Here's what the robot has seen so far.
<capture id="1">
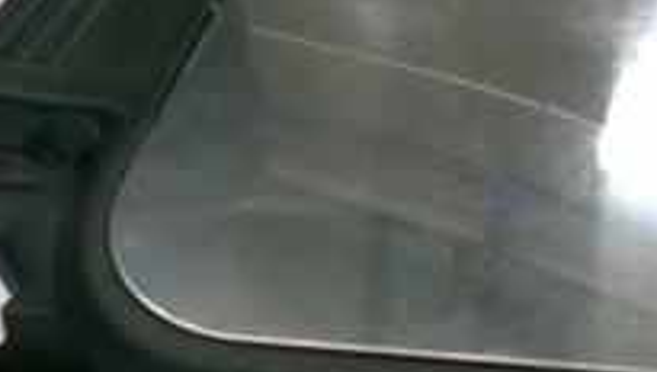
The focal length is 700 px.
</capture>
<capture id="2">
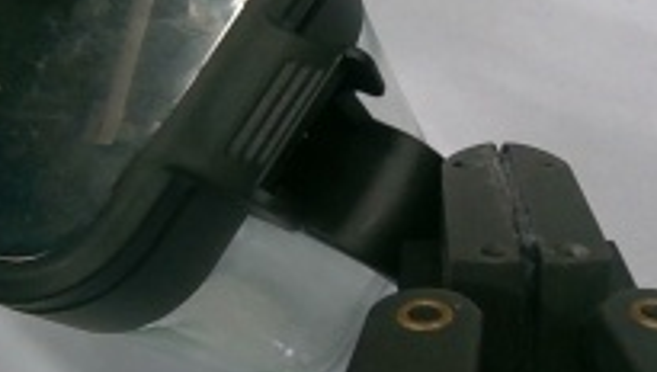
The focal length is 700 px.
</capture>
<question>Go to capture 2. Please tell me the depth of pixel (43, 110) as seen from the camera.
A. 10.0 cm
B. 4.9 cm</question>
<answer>A.</answer>
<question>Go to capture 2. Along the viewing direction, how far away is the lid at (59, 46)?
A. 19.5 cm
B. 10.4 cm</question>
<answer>B.</answer>
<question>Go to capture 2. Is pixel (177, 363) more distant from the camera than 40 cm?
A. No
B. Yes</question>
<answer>A.</answer>
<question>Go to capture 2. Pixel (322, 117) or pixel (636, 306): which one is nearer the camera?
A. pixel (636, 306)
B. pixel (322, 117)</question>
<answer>A.</answer>
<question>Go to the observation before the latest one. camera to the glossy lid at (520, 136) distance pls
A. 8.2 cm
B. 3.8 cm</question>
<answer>A.</answer>
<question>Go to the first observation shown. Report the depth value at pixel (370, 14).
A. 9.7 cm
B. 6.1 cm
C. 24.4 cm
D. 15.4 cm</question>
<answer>A.</answer>
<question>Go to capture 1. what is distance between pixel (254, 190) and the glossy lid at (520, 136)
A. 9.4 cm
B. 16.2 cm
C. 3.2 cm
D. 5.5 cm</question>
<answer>C.</answer>
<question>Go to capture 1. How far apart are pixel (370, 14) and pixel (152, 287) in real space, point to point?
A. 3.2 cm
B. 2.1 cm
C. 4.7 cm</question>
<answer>C.</answer>
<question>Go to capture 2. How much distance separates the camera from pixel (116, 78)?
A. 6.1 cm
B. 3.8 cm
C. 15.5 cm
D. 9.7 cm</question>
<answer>D.</answer>
